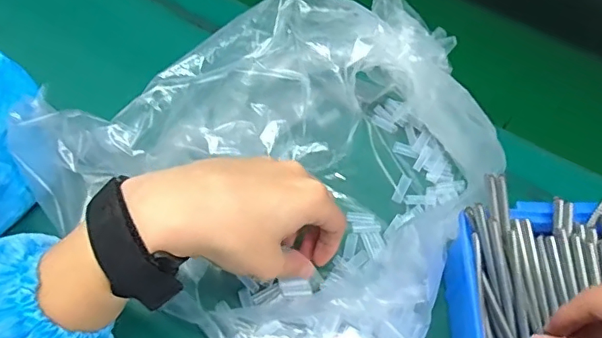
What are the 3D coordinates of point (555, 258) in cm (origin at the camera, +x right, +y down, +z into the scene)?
(15.3, 5.5, 31.1)

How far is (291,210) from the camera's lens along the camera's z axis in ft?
0.942

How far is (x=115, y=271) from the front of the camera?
0.248 meters

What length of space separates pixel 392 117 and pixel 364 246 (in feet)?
0.379

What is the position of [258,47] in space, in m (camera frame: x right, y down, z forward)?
(-0.028, -0.077, 0.346)

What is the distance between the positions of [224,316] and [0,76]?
9.25 inches

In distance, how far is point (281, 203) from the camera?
0.933ft

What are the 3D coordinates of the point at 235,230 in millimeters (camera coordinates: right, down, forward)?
(-34, 32, 268)

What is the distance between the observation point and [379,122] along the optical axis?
1.387ft

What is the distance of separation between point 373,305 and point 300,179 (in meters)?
0.100

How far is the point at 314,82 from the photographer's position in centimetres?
42.7

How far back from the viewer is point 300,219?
0.959ft

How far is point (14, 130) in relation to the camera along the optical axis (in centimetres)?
32.8

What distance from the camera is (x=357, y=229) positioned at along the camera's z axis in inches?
14.80

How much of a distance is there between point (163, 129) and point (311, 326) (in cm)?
15.6

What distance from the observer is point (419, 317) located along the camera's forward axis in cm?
32.0
